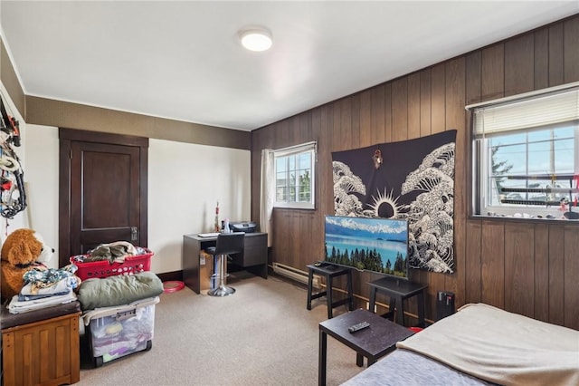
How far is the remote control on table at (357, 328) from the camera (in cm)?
185.4
